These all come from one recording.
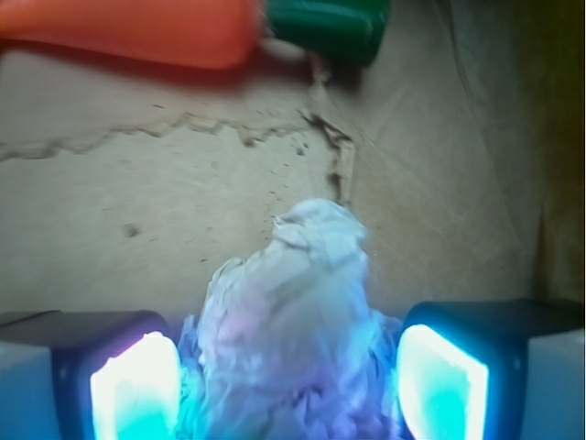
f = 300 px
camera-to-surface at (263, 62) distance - 0.111 m
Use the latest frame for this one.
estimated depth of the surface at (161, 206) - 0.096 m
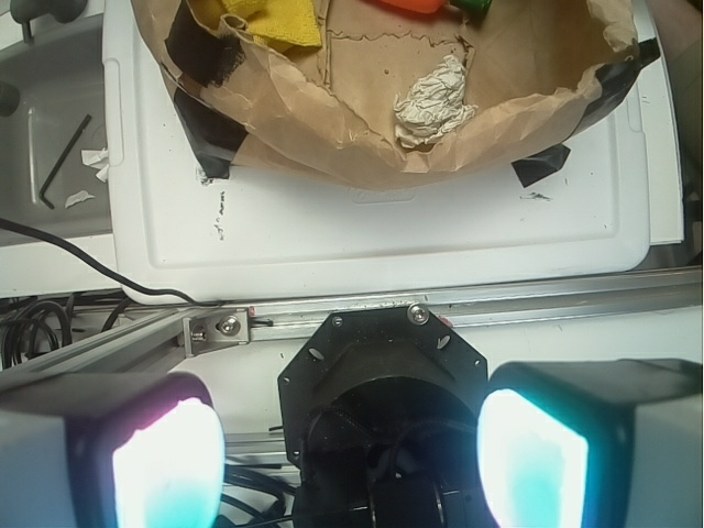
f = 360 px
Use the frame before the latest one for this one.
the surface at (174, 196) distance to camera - 0.097 m
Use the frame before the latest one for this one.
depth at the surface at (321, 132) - 0.107 m
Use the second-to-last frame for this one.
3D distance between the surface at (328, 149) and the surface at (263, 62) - 0.042 m
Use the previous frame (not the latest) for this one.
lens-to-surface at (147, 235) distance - 0.093 m
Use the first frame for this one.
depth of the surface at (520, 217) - 0.107 m
